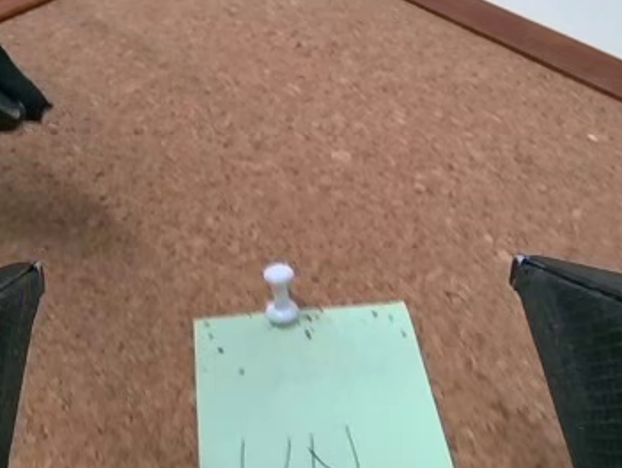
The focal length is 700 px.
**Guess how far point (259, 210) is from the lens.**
7.5 in.

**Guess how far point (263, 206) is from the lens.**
7.5 in.

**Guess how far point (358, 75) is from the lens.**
9.2 in.

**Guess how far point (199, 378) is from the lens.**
6.1 in.

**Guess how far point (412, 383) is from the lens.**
6.1 in.

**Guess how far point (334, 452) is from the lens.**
5.7 in.

